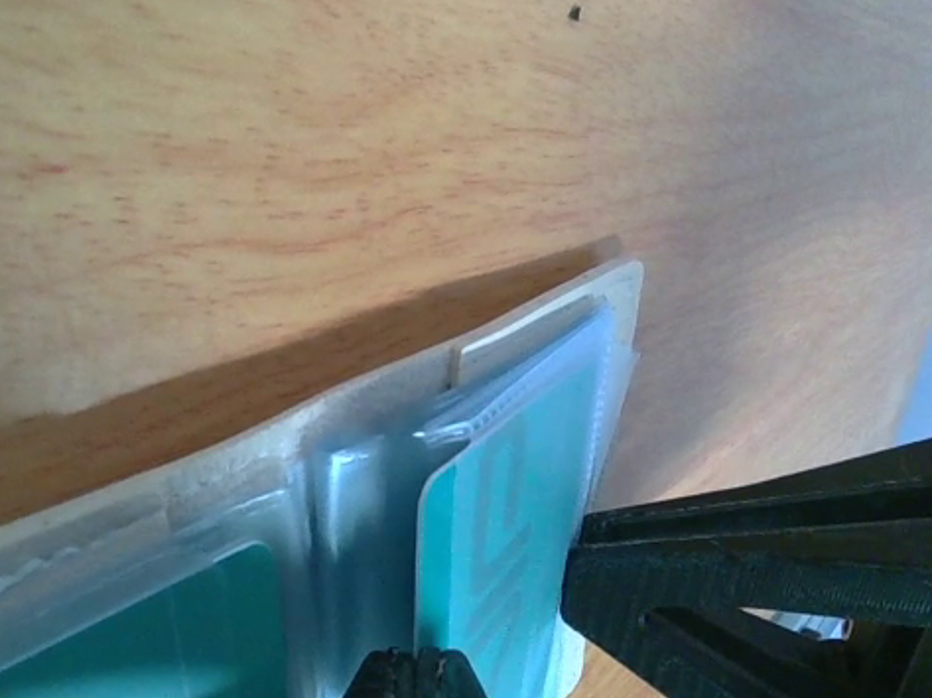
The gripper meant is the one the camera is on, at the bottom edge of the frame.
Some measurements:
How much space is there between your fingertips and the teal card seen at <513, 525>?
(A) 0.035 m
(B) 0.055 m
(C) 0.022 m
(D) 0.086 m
(A)
